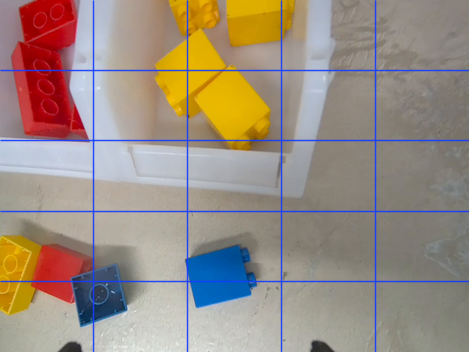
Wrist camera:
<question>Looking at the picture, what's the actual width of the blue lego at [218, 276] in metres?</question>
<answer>0.038 meters</answer>
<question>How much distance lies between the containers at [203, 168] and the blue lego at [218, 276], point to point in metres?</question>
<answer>0.069 meters</answer>
